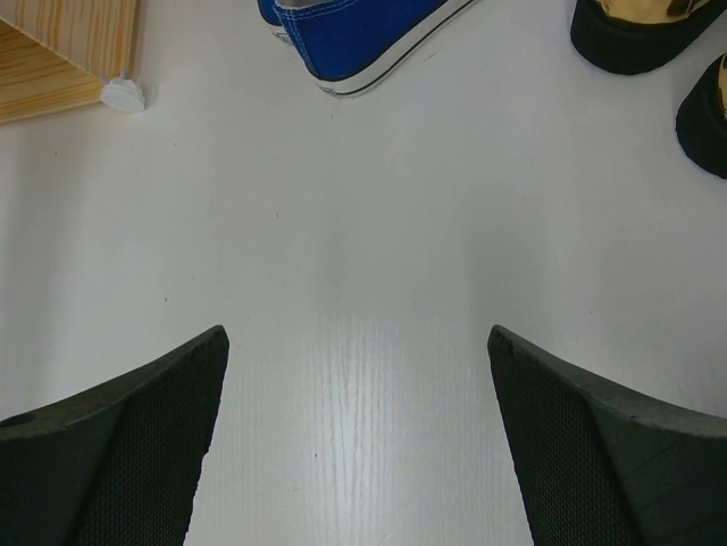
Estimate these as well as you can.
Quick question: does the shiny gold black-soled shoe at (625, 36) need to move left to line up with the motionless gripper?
yep

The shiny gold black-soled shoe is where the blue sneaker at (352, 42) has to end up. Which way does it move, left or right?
right

